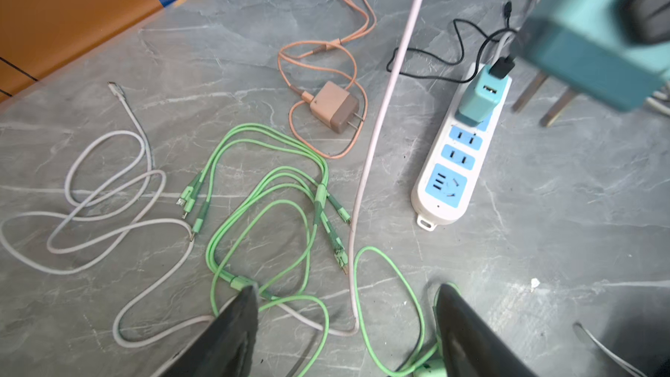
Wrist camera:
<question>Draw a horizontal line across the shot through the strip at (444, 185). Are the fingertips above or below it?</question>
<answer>In the shot, the fingertips are below the strip at (444, 185).</answer>
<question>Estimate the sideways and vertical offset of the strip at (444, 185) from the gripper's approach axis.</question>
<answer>Go 3.7 inches right and 1.9 inches down.</answer>
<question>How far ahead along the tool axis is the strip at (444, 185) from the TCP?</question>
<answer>The strip at (444, 185): 5.8 inches.</answer>
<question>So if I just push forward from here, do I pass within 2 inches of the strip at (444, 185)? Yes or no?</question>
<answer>no</answer>
